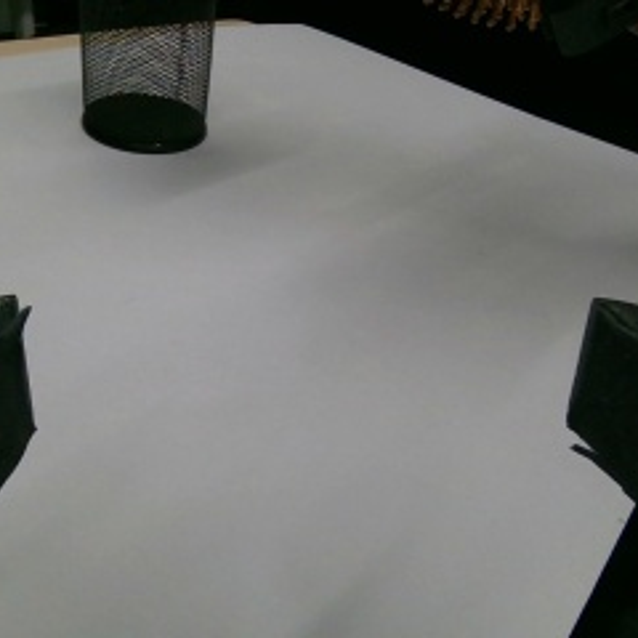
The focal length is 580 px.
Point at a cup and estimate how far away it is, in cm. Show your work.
Location: (147, 35)
Edges: (83, 77), (208, 77)
Span in pixels = 208 - 83 = 125 px
Physical span ≈ 7.6 cm
Depth = focal length * physical span / span in pixels = 580 * 7.6 / 125 = 35.3 cm
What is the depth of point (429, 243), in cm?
33.6
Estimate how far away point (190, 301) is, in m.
0.263
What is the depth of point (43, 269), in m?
0.265
